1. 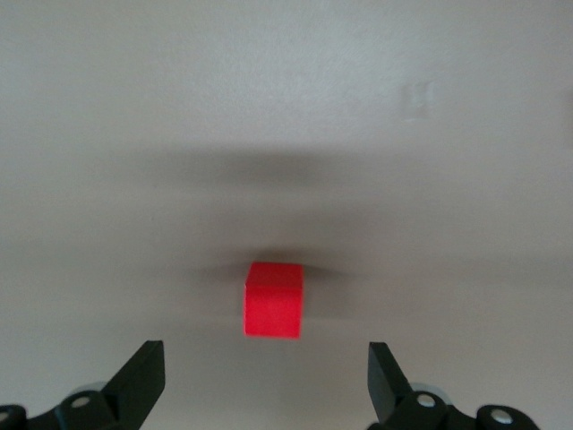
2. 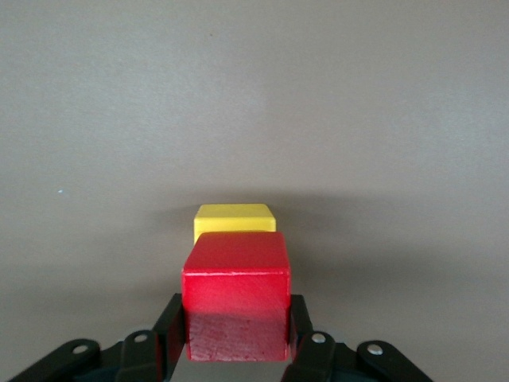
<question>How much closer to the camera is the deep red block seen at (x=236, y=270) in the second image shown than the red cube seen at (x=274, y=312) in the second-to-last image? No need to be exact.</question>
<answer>14 cm</answer>
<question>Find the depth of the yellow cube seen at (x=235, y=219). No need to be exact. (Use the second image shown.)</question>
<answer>19 cm</answer>
